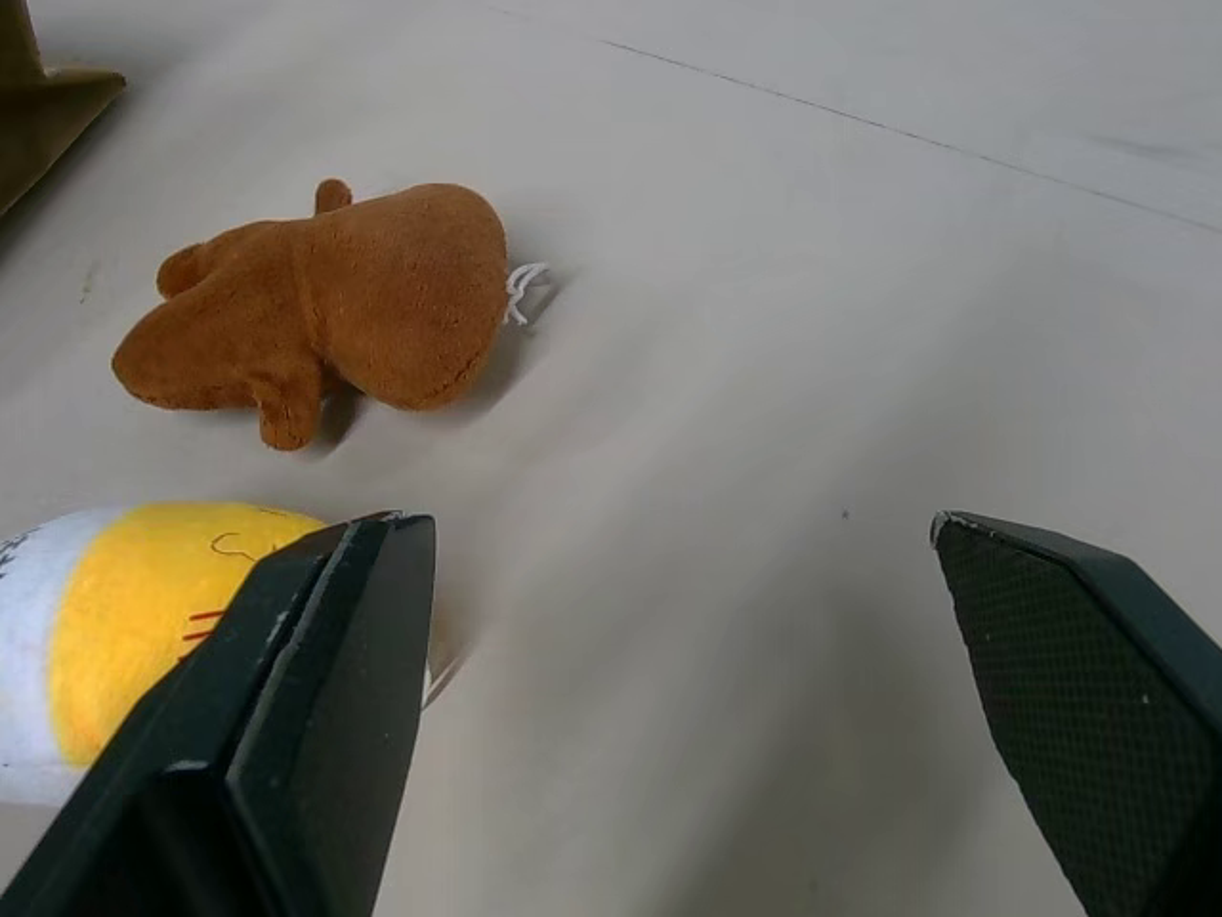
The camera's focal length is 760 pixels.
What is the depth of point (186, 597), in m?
0.137
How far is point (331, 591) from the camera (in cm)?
7.0
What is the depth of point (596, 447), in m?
0.201
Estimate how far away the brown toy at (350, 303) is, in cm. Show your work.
Physical span ≈ 10.6 cm
Edge pixels: (115, 372), (507, 258)
Span in the image = √((507 − 115)² + (372 − 258)²) = 408 px
Distance from the camera = focal length × physical span / span in the image = 760 × 10.6 / 408 = 19.7 cm
